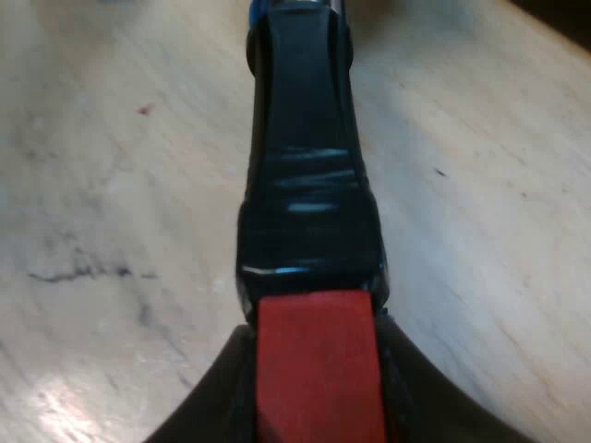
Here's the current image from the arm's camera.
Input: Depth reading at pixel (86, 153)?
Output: 0.195 m
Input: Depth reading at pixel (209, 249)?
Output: 0.179 m
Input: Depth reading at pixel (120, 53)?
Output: 0.211 m
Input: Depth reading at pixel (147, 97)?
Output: 0.203 m
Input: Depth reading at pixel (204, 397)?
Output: 0.081 m
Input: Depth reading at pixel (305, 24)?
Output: 0.125 m
